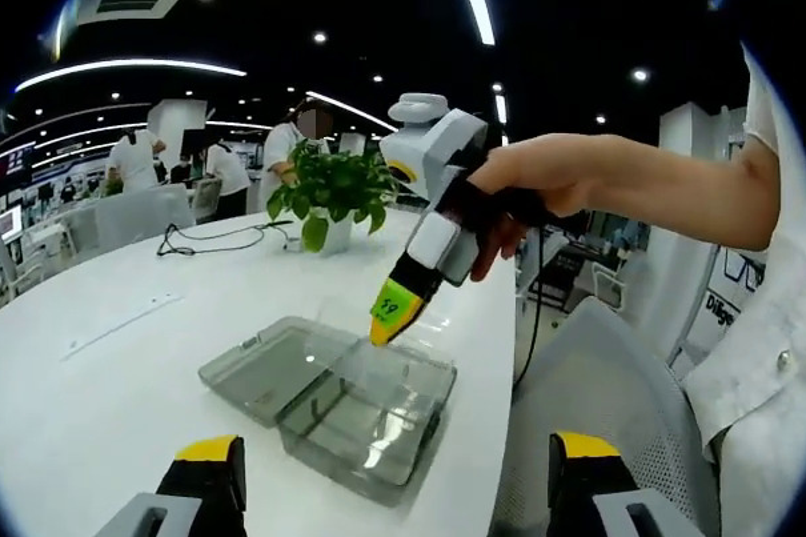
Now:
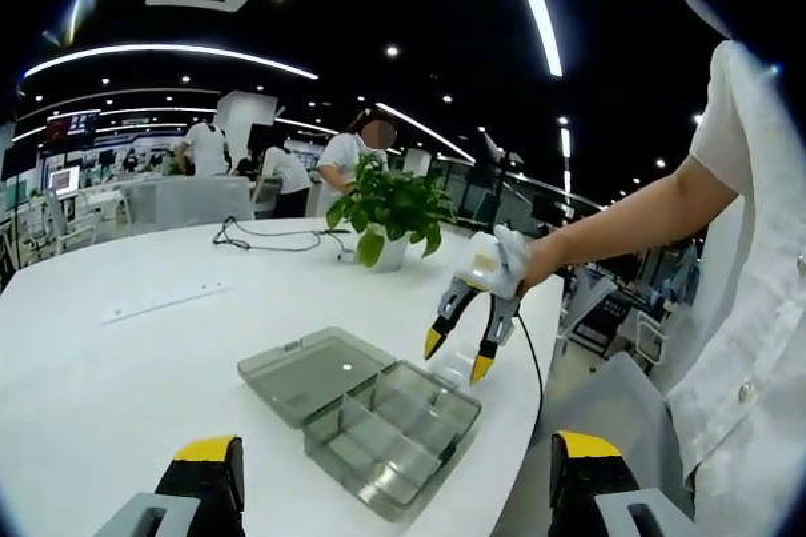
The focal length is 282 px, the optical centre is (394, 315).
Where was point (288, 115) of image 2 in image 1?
[219, 116]
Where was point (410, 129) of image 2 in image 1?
[344, 114]
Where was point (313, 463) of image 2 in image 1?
[295, 459]
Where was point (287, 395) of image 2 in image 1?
[254, 394]
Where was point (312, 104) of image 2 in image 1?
[242, 102]
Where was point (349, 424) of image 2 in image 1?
[324, 412]
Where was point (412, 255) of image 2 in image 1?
[358, 234]
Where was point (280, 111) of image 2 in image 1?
[210, 113]
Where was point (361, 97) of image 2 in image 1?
[291, 88]
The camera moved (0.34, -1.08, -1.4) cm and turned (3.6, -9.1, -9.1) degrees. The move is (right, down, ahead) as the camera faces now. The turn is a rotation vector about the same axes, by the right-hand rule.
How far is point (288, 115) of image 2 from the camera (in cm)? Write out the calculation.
Match in image 1: (219, 116)
Lens distortion: too large to triangulate
Depth by eye ≈ 430.2 cm
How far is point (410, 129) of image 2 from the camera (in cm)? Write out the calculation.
Match in image 1: (344, 114)
Lens distortion: too large to triangulate
Depth by eye ≈ 460.8 cm
